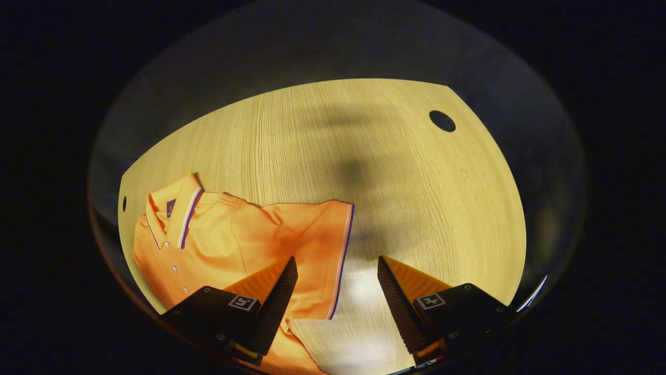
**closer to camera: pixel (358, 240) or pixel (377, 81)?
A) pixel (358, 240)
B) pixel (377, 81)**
A

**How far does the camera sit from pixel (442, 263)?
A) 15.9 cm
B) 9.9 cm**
A

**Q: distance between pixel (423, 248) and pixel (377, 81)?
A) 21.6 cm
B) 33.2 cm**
B

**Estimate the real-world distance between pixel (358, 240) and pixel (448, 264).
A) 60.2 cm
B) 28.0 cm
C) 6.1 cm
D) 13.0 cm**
D

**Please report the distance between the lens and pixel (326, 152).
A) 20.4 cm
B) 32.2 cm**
A

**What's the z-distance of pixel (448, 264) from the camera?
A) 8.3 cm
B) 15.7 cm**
B

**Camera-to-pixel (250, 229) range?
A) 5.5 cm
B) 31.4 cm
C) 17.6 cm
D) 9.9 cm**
C

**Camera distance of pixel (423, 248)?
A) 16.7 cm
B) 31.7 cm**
A

